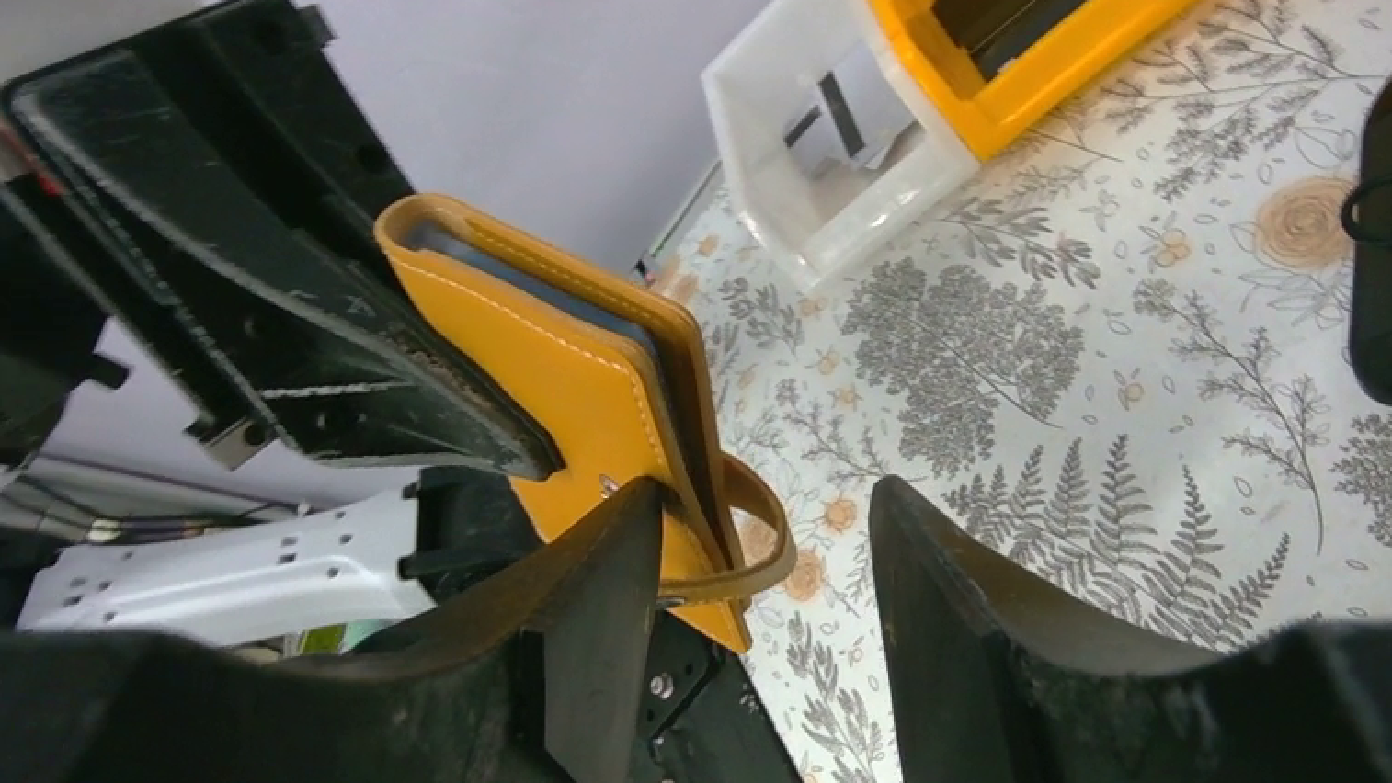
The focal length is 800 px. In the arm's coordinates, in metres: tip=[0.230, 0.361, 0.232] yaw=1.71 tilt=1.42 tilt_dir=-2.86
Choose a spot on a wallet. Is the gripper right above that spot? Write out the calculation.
Wallet: at (580, 403)
Where the gripper would land: (764, 490)
Error right in the image ≈ -0.016 m
Error up in the image ≈ 0.012 m
Image right, in the arm's axes = (cos(yaw), sin(yaw)) = (cos(1.71), sin(1.71)) = (-0.139, 0.990)
Image up, in the arm's axes = (-sin(yaw), cos(yaw)) = (-0.990, -0.139)
Move = error right · image right + error up · image up = -0.016 · (-0.139, 0.990) + 0.012 · (-0.990, -0.139) = (-0.010, -0.018) m
New position = tip + move = (0.230, 0.361) + (-0.010, -0.018) = (0.220, 0.343) m
Distance to move = √((-0.010)² + (-0.018)²) = 0.021 m
Lined up (within 0.02 m)? 0.021 ≥ 0.02, so no
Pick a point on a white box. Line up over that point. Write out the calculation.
White box: at (819, 127)
Where the gripper would land: (764, 490)
Error right in the image ≈ -0.141 m (measured parallel to the ground, though from here the point appears right of the landing spot)
Error up in the image ≈ 0.350 m
Image right, in the arm's axes = (cos(yaw), sin(yaw)) = (cos(1.71), sin(1.71)) = (-0.139, 0.990)
Image up, in the arm's axes = (-sin(yaw), cos(yaw)) = (-0.990, -0.139)
Move = error right · image right + error up · image up = -0.141 · (-0.139, 0.990) + 0.350 · (-0.990, -0.139) = (-0.327, -0.188) m
New position = tip + move = (0.230, 0.361) + (-0.327, -0.188) = (-0.097, 0.173) m
Distance to move = √((-0.327)² + (-0.188)²) = 0.377 m
Lined up before moving (within 0.02 m)? 0.377 ≥ 0.02, so no
